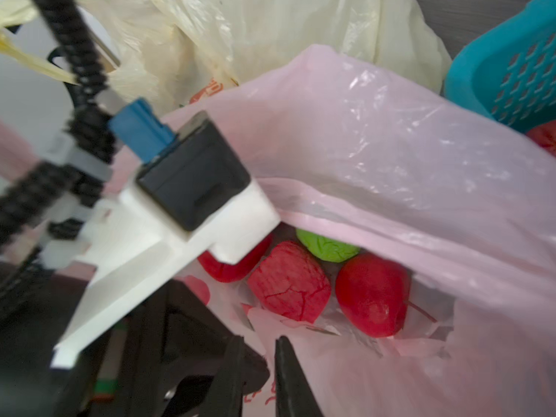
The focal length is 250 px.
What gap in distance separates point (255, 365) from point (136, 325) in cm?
7.1

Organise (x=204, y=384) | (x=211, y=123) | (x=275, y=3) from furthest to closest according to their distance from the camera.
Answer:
(x=275, y=3) → (x=204, y=384) → (x=211, y=123)

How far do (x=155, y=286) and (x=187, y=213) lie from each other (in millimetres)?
29

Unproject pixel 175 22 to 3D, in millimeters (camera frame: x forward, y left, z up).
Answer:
(233, 100, 167)

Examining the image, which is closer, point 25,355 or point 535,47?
point 25,355

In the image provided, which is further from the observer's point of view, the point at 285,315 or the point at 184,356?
the point at 285,315

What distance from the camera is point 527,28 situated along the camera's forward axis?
0.146 m

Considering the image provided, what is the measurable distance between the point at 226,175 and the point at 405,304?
162 millimetres

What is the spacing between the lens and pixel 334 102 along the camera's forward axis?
0.449ft

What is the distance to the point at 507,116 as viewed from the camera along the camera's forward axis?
0.205m

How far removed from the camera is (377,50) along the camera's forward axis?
220mm

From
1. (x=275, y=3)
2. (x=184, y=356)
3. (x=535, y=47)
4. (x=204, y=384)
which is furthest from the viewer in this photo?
(x=275, y=3)

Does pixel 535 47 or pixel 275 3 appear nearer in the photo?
pixel 535 47

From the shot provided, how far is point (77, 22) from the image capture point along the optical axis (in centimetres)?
6.8

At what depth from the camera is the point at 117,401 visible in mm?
84

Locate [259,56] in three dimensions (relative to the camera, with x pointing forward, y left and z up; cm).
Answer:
(23.3, 1.8, 13.4)

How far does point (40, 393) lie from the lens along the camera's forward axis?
0.086 metres

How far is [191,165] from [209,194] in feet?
0.035

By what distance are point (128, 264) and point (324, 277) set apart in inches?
5.24

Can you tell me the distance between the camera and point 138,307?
111 millimetres

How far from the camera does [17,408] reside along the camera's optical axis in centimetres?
8.3

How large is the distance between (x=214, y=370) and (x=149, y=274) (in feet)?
0.213

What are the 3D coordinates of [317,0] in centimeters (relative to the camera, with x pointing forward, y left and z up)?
(20.6, -3.2, 16.1)
